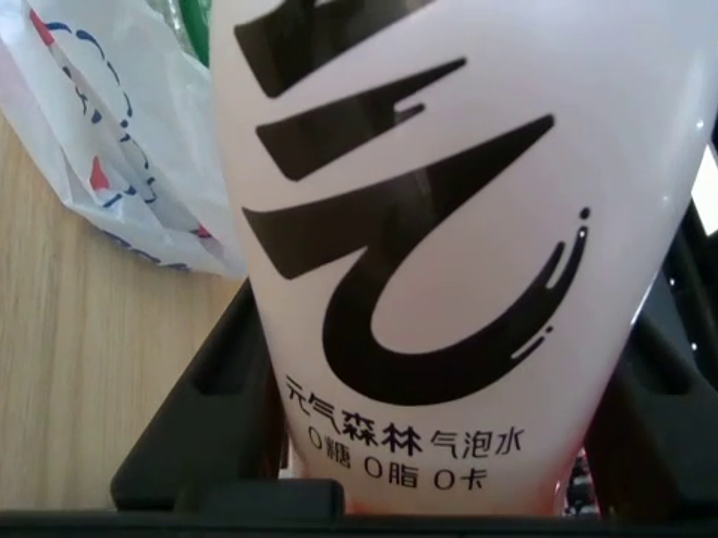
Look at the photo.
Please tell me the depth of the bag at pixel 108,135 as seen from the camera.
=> 16.3 centimetres
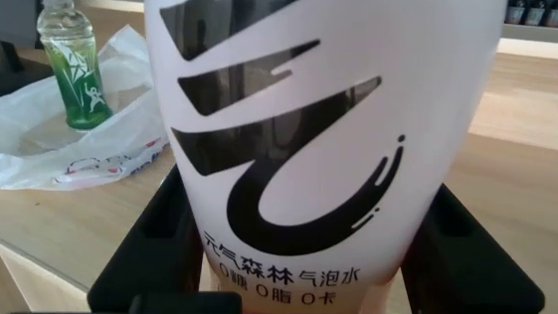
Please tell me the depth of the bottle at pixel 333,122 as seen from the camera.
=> 5.5 centimetres
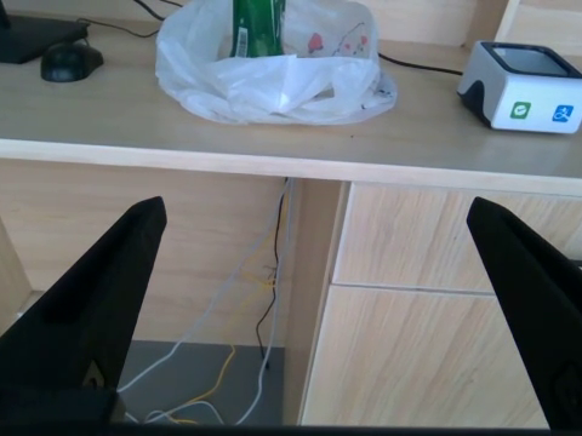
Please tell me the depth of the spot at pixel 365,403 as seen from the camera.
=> 55.1 centimetres
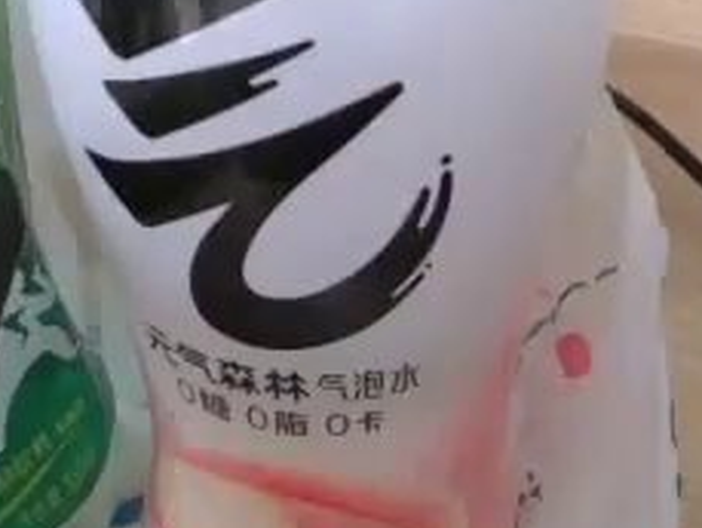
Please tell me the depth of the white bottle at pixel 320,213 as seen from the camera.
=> 9.3 centimetres
